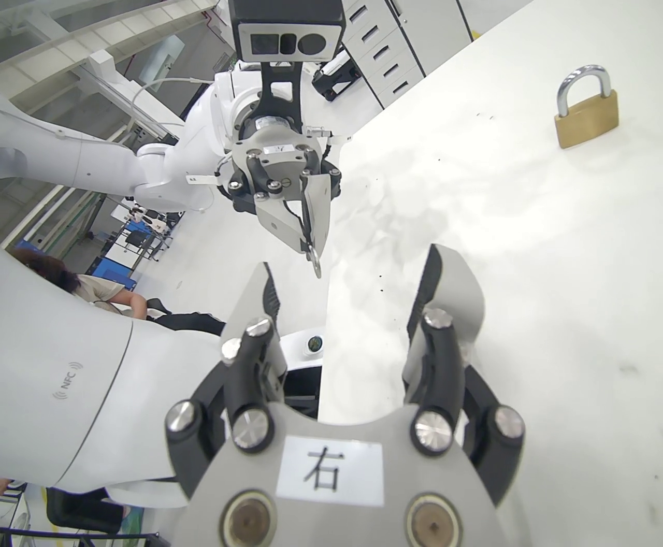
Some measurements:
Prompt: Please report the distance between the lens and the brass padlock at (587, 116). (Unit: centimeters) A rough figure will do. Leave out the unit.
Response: 18

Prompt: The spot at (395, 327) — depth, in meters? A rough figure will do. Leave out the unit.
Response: 0.24

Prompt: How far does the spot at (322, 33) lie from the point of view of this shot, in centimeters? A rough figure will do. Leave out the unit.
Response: 15

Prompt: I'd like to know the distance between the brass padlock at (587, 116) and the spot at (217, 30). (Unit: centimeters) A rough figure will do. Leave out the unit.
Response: 706

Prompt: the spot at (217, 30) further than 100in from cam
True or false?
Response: true

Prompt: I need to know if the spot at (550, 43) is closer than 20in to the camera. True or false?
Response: true

